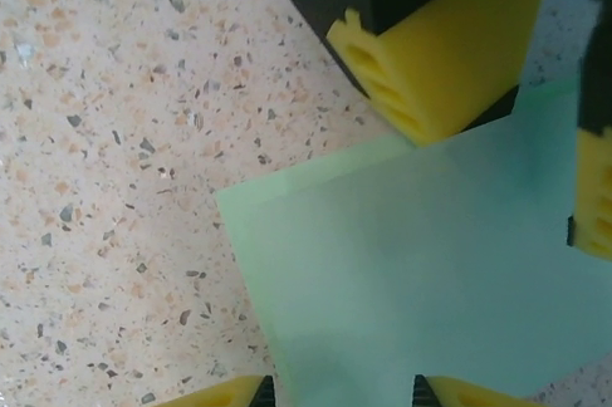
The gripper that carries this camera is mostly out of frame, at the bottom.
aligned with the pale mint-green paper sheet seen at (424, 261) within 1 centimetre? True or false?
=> false
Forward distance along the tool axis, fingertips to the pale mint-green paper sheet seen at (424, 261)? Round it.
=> 0.06 metres in the pointing direction.
